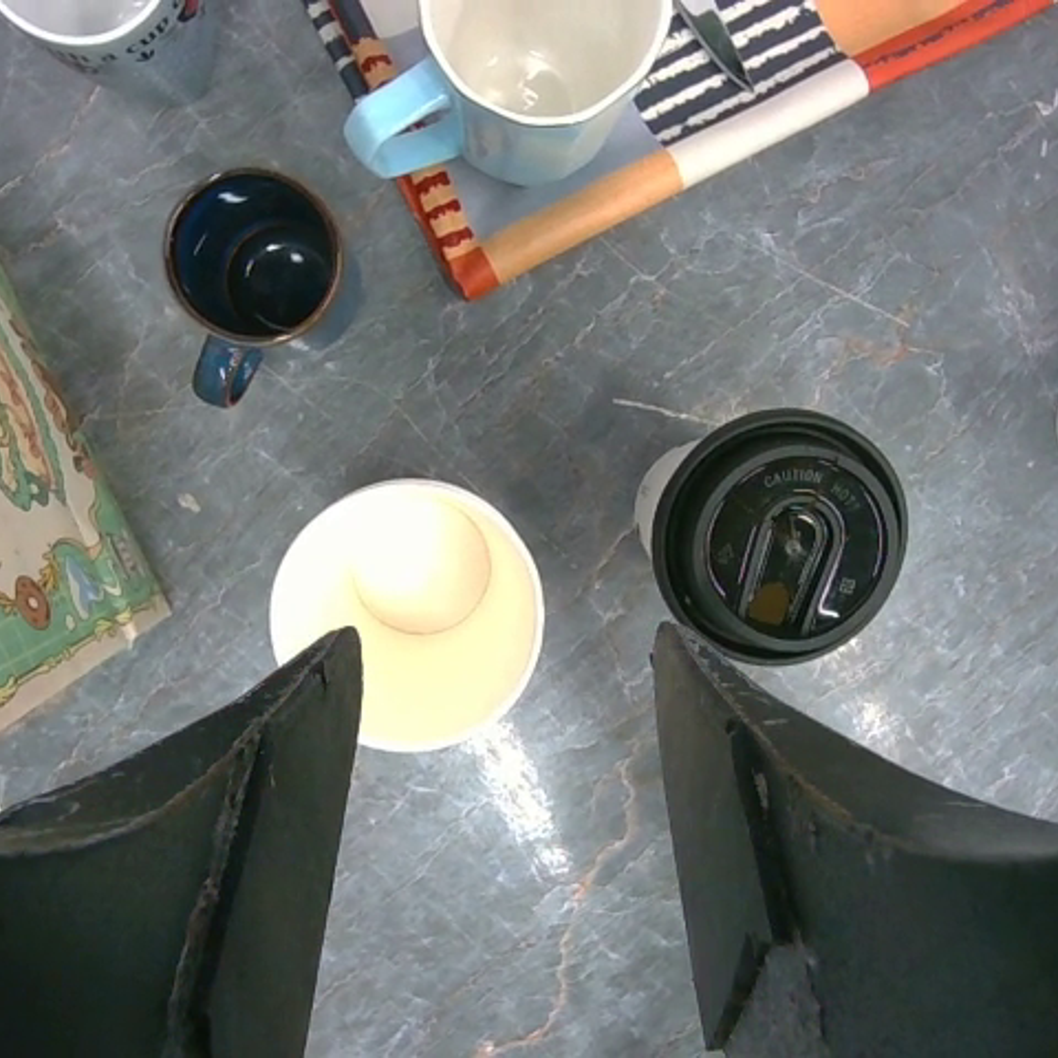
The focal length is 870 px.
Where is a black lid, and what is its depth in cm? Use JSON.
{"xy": [779, 519], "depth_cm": 28.7}
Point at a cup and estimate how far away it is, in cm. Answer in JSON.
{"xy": [525, 82], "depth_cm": 37.5}
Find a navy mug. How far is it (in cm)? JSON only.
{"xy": [254, 258], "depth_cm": 37.2}
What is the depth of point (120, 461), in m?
0.393
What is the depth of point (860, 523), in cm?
28.8
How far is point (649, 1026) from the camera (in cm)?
44.2
